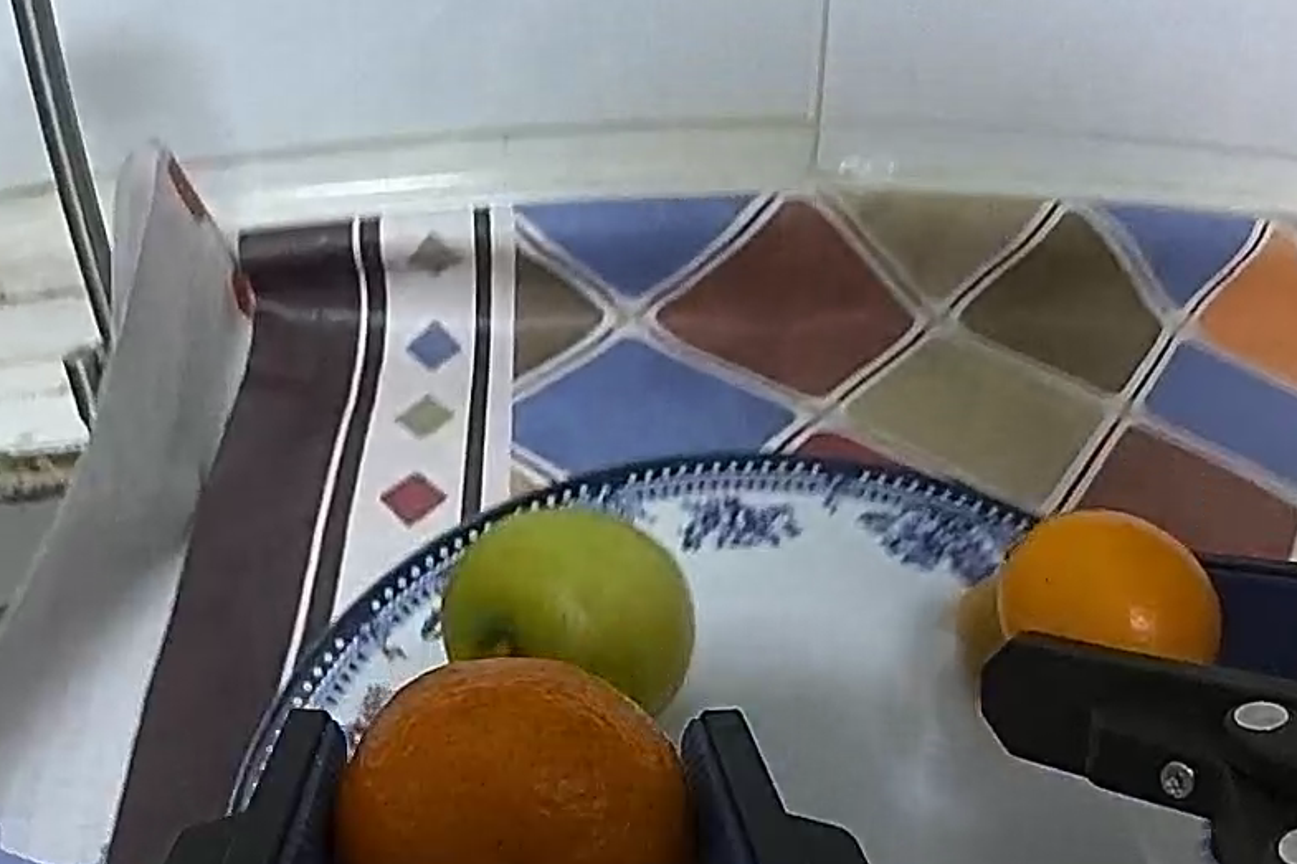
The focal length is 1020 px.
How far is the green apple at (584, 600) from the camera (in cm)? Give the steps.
Real span ~ 4.8 cm
Opposite edges: (455, 566), (693, 629)
Span in the image = sqrt((693 - 455)**2 + (629 - 566)**2) = 246 px
Depth = focal length * real span / span in the image = 1020 * 4.8 / 246 = 19.9 cm
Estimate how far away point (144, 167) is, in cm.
26.0
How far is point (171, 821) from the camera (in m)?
0.20
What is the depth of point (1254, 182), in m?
0.34
